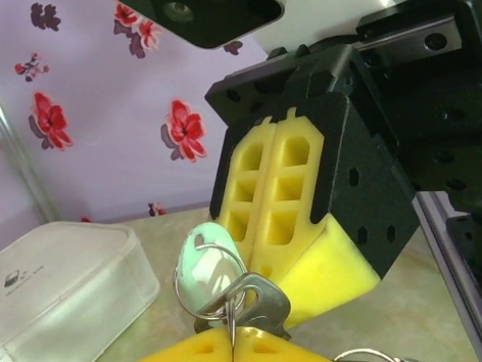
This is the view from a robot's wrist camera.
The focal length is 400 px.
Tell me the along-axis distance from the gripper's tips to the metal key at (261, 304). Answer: 1.0 centimetres
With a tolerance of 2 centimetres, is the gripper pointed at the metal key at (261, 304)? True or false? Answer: true
